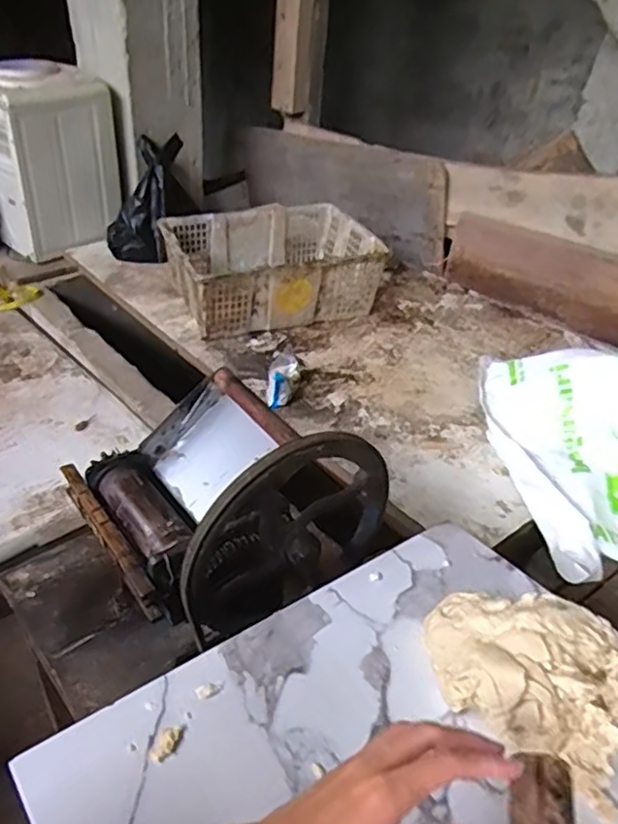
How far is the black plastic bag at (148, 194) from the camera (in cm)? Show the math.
Edge pixels: (149, 136), (128, 262)
True size ≈ 34.7 cm
Apparent size = √((149 − 128)² + (262 − 136)²) = 128 px
Focal length ≈ 640 px
Distance from the camera = focal length × true size / apparent size = 640 × 34.7 / 128 = 173.5 cm
